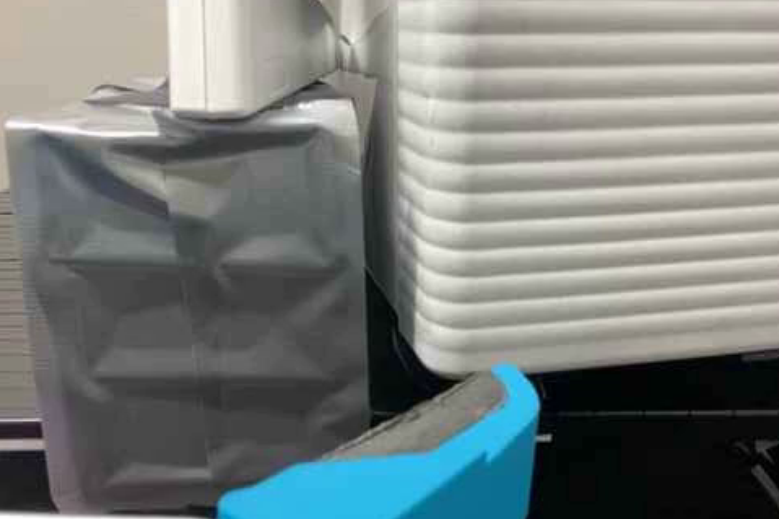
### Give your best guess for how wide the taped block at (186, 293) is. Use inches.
3.7 in

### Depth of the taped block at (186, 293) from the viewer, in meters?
0.200 m

